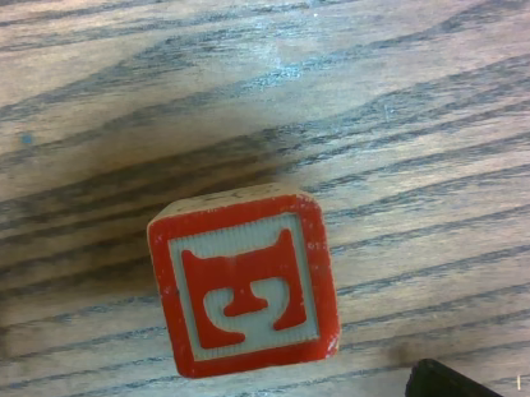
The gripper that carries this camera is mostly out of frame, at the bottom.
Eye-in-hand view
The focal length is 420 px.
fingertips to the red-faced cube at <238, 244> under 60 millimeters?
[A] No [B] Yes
B
